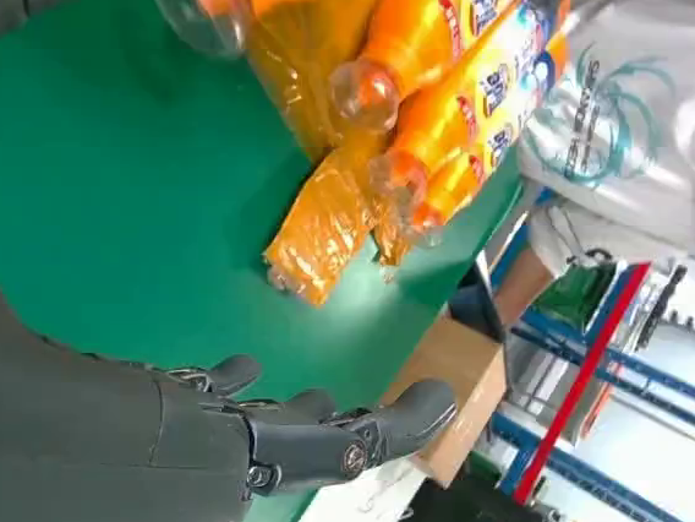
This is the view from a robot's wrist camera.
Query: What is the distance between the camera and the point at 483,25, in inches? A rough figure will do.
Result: ~18 inches
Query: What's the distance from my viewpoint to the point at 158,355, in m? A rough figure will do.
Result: ~0.41 metres
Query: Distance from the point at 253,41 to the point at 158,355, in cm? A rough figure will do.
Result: ~25 centimetres
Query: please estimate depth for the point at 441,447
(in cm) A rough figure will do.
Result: ~77 centimetres
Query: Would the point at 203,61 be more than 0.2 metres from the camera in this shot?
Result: yes
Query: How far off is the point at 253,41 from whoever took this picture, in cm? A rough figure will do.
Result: ~37 centimetres
